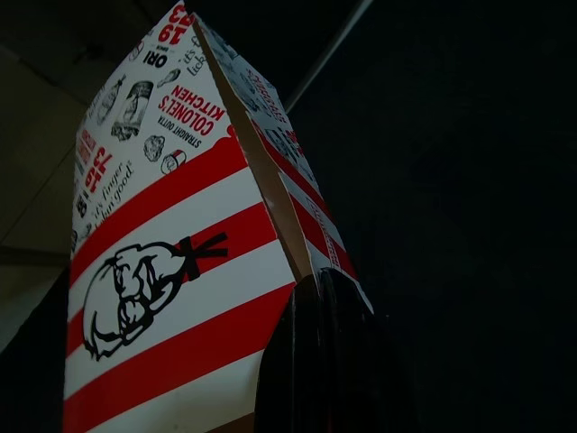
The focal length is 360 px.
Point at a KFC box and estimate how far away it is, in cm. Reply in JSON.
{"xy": [201, 220], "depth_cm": 13.3}
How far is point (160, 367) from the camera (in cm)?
12.0
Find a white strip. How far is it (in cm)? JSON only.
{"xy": [213, 400], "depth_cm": 10.7}
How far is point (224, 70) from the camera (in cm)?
16.1
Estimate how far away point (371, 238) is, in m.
0.542
